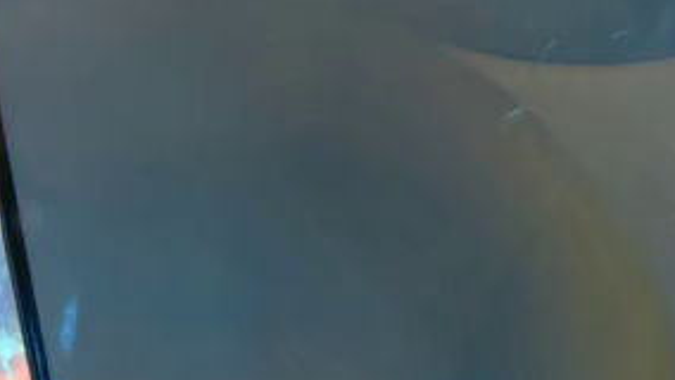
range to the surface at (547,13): 6.7 cm
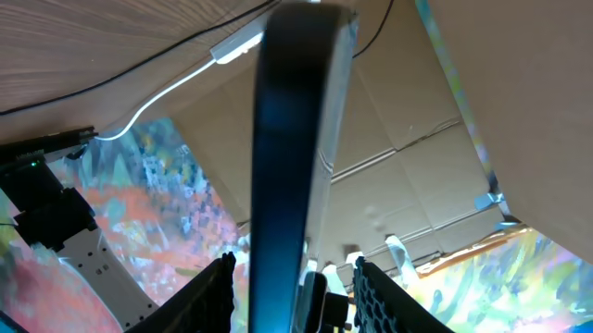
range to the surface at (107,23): 27.2 cm
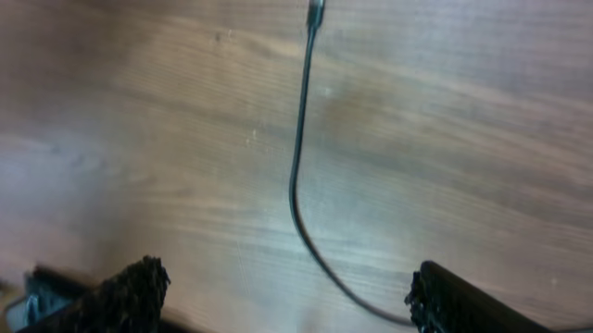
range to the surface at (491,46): 20.9 cm
